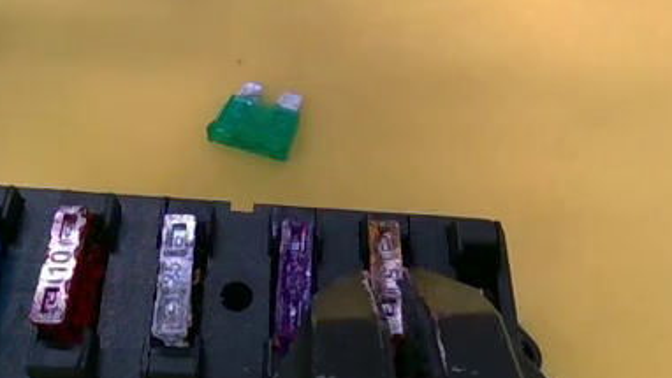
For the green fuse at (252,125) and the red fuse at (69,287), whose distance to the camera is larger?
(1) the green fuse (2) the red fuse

(1) the green fuse

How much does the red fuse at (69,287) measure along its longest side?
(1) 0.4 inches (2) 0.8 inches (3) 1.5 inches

(2) 0.8 inches

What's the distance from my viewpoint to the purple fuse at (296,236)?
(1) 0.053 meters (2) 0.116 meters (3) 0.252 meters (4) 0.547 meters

(2) 0.116 meters

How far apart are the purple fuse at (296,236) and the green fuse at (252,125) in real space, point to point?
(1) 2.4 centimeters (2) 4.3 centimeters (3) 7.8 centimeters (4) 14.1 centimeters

(2) 4.3 centimeters

